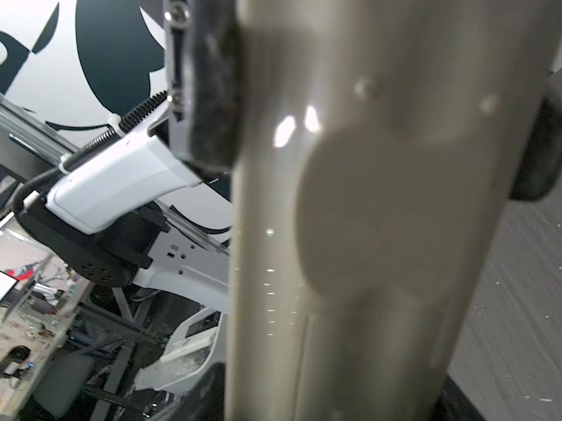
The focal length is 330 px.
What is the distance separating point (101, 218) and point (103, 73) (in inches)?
13.82

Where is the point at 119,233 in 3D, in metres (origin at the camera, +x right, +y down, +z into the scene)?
(-0.178, 0.022, 0.406)

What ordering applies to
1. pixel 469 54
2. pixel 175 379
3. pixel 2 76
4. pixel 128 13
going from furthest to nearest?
pixel 175 379
pixel 2 76
pixel 128 13
pixel 469 54

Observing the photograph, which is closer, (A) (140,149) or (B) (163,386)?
(A) (140,149)

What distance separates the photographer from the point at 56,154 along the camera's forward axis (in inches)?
27.10

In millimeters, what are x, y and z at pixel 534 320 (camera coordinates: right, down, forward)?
(293, 119, 352)

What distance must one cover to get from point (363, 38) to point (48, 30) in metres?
0.694

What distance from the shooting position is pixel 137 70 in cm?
59.2

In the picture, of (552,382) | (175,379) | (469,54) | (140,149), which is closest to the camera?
(469,54)

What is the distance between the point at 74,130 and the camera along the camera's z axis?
2.195ft

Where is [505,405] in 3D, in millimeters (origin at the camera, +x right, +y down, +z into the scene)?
(242, 196, 337)

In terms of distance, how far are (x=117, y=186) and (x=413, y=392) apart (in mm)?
307

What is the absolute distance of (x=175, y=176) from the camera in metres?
0.287

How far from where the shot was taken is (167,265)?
428mm

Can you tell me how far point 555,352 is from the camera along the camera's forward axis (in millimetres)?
323

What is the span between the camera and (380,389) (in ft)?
0.229

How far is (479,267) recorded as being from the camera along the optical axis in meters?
0.058

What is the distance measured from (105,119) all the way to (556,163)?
0.719m

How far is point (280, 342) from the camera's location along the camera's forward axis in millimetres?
65

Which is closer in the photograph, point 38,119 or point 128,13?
point 128,13

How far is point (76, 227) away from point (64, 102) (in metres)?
0.366

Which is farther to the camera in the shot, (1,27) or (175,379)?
(175,379)
